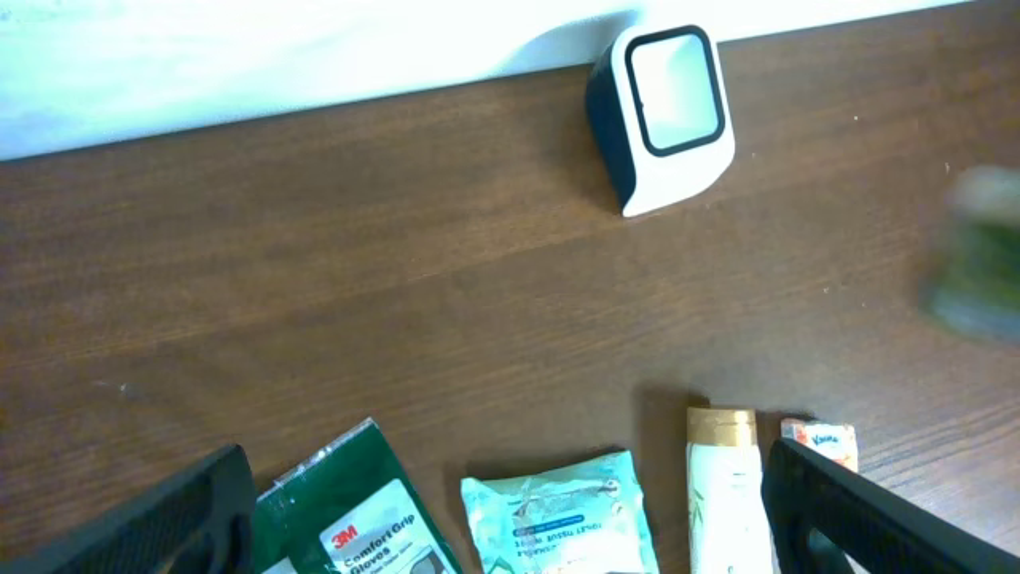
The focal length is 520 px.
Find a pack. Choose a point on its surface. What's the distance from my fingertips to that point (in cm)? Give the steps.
Where the fingertips would meet: pixel (506, 471), depth ≈ 9.5 cm
Pack: pixel (558, 520), depth ≈ 34.0 cm
Ahead = object depth - fingertip depth = 34.0 - 9.5 = 24.5 cm
Right of the fingertips ≈ 3.2 cm
Down from the fingertips ≈ 12.0 cm
Straight-line distance = sqrt(ahead^2 + right^2 + down^2) = sqrt(24.5^2 + 3.2^2 + 12.0^2) = 27.5 cm
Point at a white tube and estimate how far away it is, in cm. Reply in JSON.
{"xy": [730, 541], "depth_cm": 35.5}
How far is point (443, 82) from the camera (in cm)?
41.7
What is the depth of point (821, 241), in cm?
46.5
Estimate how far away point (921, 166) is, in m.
0.507
